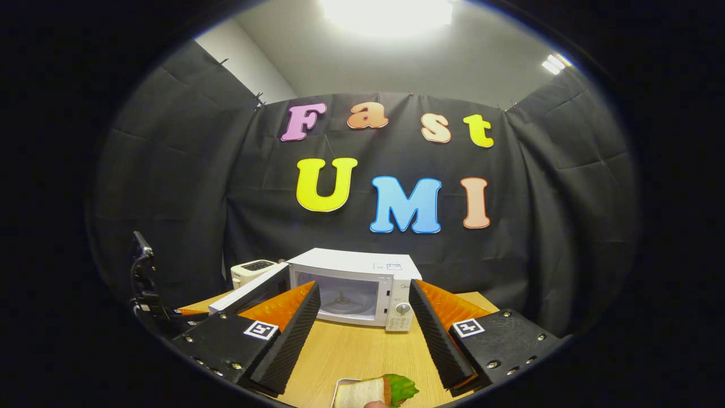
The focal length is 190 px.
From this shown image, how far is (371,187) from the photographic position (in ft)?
2.92

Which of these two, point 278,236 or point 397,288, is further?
point 278,236

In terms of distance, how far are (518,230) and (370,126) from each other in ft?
3.58

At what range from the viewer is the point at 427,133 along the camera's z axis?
93.5 centimetres

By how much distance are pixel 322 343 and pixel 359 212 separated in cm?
65.9

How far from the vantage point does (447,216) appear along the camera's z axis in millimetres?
843

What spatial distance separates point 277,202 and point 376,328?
82.5cm

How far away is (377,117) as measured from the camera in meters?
0.97

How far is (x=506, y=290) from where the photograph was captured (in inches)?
26.68

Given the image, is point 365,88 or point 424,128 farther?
point 365,88

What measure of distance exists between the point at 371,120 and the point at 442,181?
1.846 ft

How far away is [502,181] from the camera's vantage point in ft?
2.73

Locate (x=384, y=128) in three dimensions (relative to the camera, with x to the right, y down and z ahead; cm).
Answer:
(11.4, -51.2, 95.0)

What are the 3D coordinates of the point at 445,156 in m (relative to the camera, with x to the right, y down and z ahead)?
(0.448, -0.320, 0.901)

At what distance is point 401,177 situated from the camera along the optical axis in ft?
2.92

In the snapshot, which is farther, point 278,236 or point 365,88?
point 365,88

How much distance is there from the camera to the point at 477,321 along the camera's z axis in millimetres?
66
